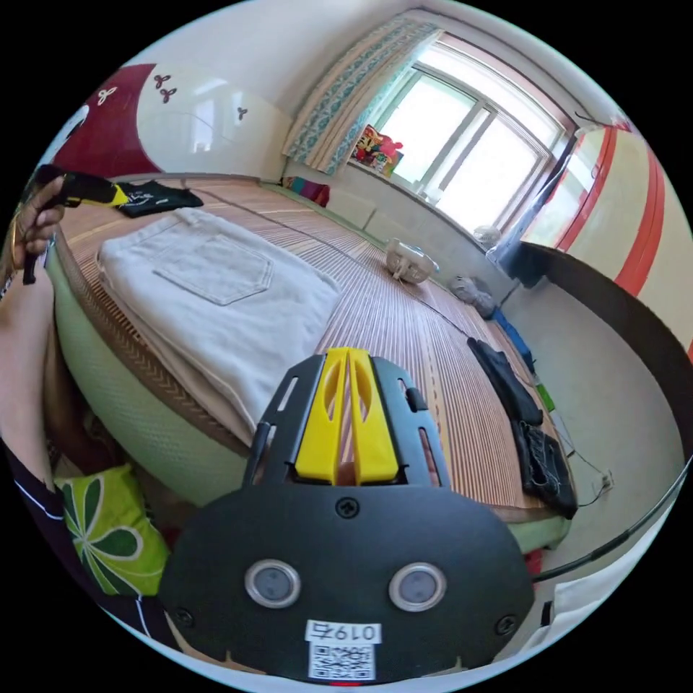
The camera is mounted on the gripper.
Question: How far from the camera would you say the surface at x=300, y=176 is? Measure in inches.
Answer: Approx. 67.7 inches

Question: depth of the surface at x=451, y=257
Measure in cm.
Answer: Approx. 197.6 centimetres

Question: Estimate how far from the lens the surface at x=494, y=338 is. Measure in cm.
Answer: Approx. 136.6 centimetres

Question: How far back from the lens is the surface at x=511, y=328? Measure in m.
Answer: Approx. 1.636 metres

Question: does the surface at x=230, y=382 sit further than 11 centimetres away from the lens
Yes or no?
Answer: Yes

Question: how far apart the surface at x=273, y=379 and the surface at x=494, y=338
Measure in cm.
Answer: Approx. 167.9 centimetres

